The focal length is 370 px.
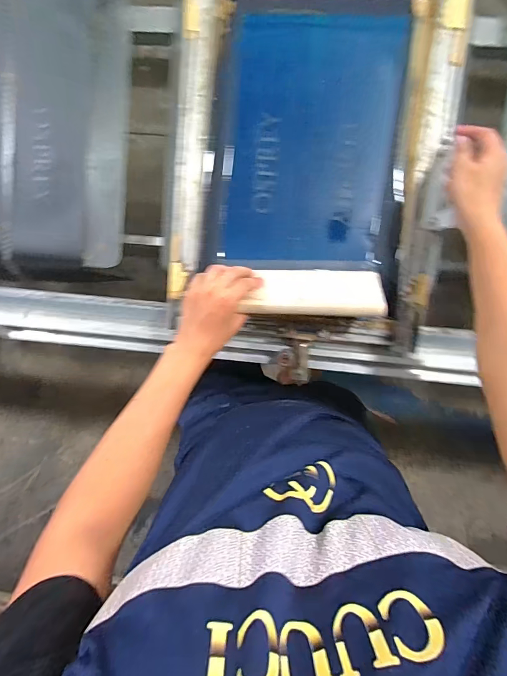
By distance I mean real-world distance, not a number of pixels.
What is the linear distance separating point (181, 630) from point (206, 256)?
49.4 centimetres

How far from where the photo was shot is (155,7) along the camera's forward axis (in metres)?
0.565

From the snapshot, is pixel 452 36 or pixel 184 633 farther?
pixel 452 36

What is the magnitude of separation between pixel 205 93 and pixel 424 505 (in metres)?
1.422

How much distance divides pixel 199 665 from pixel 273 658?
38 mm

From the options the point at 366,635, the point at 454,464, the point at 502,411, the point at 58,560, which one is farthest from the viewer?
the point at 454,464

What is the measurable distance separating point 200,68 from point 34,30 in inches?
10.76

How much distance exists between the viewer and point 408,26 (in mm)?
519

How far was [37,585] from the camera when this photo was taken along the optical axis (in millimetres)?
299

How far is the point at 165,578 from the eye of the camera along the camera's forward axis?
0.790ft

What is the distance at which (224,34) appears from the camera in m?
0.541

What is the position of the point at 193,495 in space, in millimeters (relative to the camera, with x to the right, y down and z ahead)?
(-54, 145, 348)

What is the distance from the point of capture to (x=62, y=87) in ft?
1.960

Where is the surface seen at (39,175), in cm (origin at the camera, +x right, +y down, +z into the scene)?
(-36.2, -27.8, 63.0)

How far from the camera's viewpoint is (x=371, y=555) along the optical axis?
0.247 metres

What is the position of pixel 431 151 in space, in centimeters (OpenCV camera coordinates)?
(25.5, -26.7, 52.7)

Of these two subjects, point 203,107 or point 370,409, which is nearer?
point 203,107

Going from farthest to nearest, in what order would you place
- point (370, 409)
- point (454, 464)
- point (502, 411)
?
point (370, 409)
point (454, 464)
point (502, 411)

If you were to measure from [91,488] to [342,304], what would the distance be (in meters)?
0.375

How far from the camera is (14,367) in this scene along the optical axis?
1.492 metres

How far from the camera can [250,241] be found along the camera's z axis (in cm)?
61.6

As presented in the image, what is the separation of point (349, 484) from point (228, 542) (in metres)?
0.129

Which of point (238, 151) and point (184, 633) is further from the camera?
point (238, 151)
